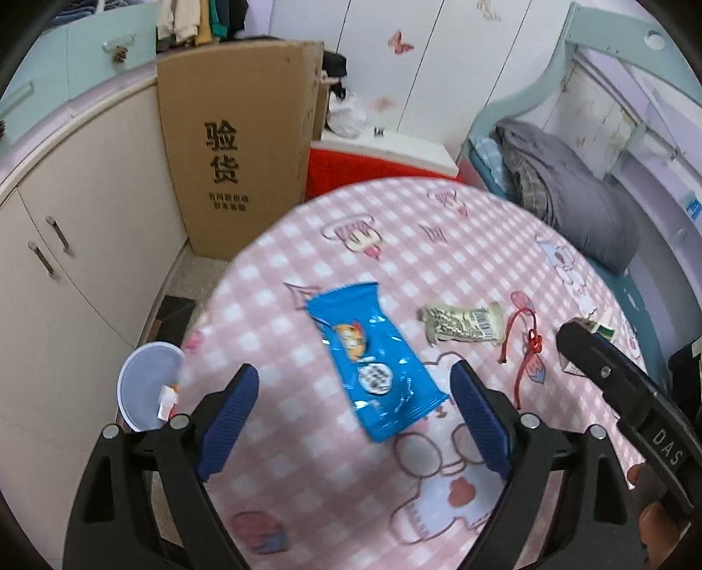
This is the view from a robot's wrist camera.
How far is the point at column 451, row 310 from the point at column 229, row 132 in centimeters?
Somewhere around 74.6cm.
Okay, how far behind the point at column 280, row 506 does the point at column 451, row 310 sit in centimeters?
Around 9.4cm, I think.
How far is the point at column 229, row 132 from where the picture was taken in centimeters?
Depth: 60.0cm.
